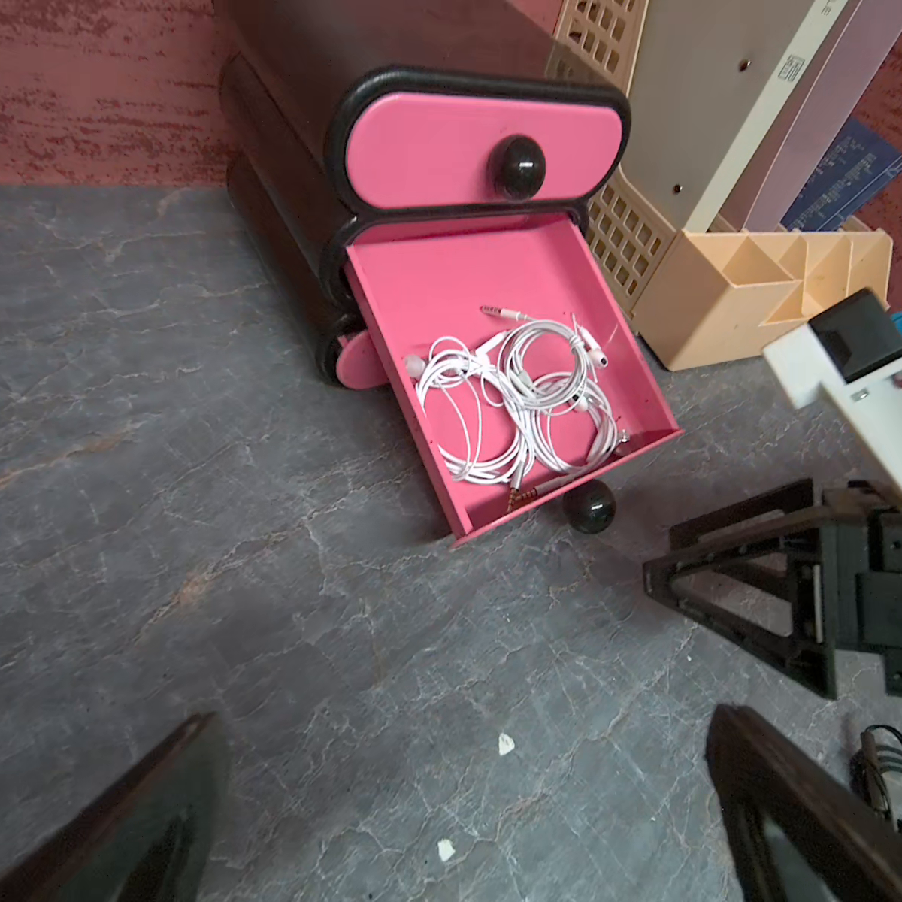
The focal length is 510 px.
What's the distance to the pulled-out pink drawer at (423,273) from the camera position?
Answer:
31.2 cm
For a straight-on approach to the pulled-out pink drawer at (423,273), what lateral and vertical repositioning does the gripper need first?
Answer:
2.9 cm left, 3.6 cm up
